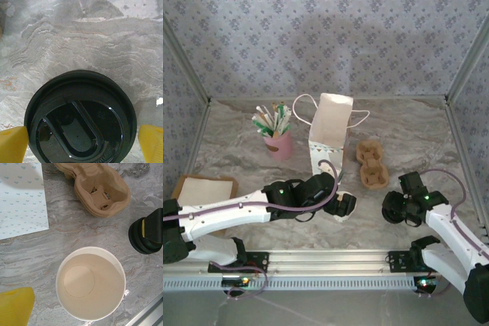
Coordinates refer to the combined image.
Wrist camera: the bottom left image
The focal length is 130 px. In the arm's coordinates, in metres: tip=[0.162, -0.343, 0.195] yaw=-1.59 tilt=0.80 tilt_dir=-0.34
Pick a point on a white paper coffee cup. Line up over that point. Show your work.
White paper coffee cup: at (91, 283)
Spot straight below the gripper: (71, 289)
Gap right in the image ~ 0.038 m
Gap up in the image ~ 0.011 m
Image right, in the arm's axes = (cos(yaw), sin(yaw)) = (cos(-1.59), sin(-1.59)) = (-0.019, -1.000)
Image up, in the arm's axes = (-sin(yaw), cos(yaw)) = (1.000, -0.019)
Move = gap right * image right + gap up * image up = 0.038 * (-0.019, -1.000) + 0.011 * (1.000, -0.019) = (0.010, -0.038) m
New position = tip + move = (0.162, -0.343) + (0.010, -0.038) = (0.172, -0.381) m
Distance to move = sqrt(0.010**2 + (-0.038)**2) = 0.039 m
Already lined up (within 0.02 m)? 0.039 >= 0.02, so no
